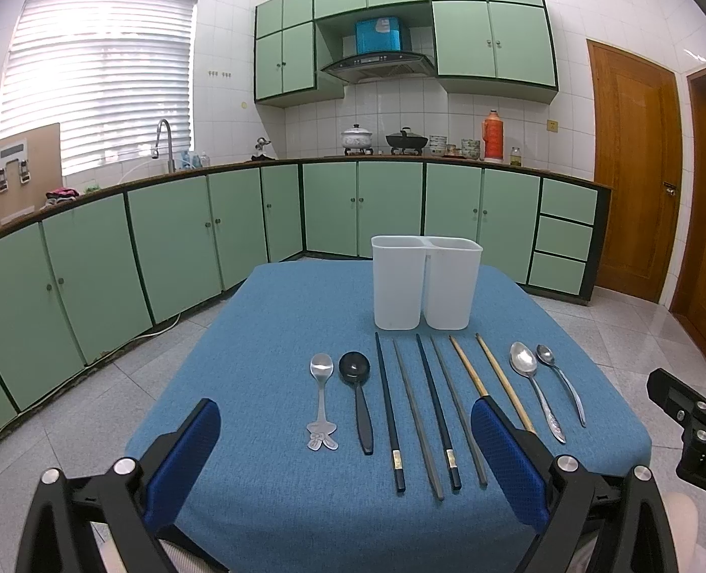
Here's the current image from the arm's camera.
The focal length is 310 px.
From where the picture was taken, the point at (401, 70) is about 185.3 cm away.
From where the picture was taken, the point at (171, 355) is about 120.0 cm away.
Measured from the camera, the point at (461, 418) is 27.1 cm away.
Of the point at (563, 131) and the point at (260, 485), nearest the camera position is the point at (260, 485).
